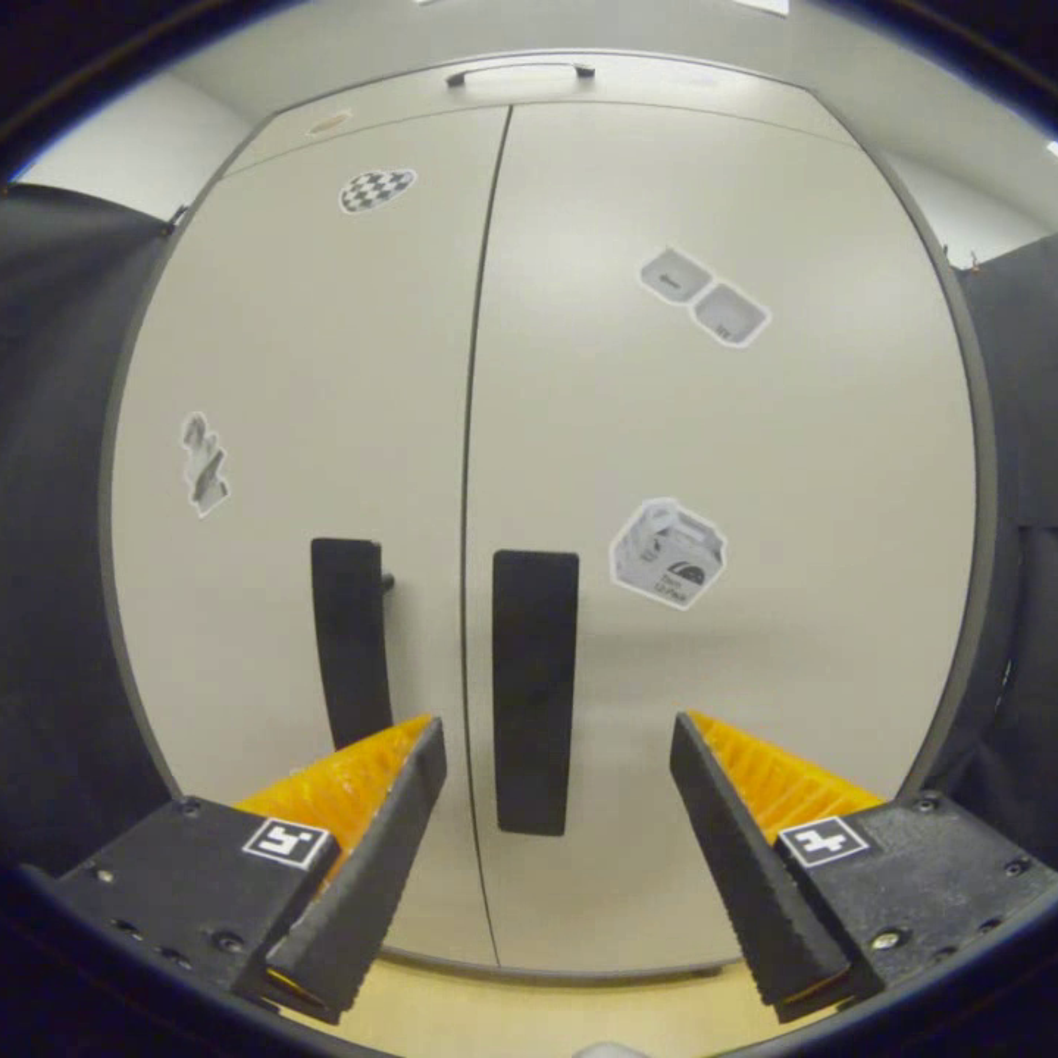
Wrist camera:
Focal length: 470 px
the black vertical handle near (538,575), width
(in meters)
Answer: Approximately 0.030 meters
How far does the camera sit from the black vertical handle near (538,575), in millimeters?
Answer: Approximately 167 millimeters
